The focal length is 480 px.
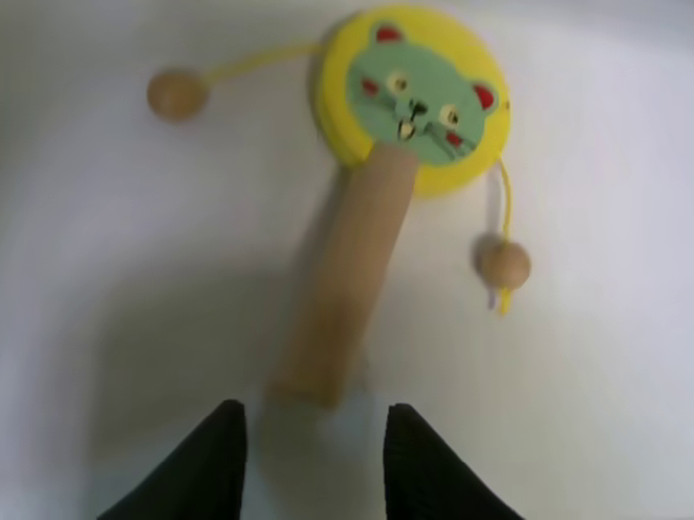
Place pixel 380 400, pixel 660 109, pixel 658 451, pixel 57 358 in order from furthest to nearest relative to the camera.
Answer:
1. pixel 660 109
2. pixel 658 451
3. pixel 380 400
4. pixel 57 358

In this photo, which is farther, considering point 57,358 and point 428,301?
point 428,301

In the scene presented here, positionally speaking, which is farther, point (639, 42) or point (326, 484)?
point (639, 42)

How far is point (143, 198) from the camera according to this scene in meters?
0.12

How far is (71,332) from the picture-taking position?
4.12 inches

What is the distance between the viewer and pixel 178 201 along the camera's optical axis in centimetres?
11.8

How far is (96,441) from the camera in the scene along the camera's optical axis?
0.335 feet

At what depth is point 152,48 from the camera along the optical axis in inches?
4.83

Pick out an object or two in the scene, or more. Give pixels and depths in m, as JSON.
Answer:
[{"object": "drum", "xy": [411, 94], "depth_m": 0.132}]

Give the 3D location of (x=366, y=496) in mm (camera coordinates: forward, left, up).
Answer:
(68, -3, -34)

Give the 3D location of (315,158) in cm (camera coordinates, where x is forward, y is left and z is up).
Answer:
(13.1, 0.9, 2.8)

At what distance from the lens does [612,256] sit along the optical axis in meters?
0.15

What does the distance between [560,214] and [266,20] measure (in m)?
0.10

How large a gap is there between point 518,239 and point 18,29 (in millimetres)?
147

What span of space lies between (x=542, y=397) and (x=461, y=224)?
5.4cm

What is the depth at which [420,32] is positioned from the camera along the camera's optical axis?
0.14m

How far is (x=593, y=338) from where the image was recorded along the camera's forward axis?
147 millimetres

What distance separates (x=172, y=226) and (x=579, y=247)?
121 mm
